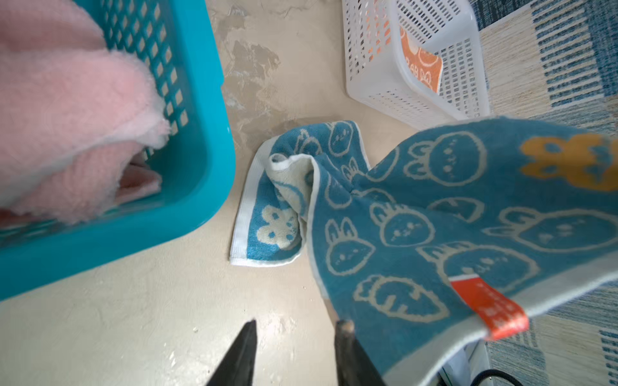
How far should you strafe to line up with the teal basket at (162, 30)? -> Left: 67 millimetres.
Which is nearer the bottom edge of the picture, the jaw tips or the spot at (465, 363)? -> The spot at (465, 363).
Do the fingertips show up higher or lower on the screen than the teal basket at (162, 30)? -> Lower.
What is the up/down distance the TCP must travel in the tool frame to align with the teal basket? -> Up: 105 millimetres.
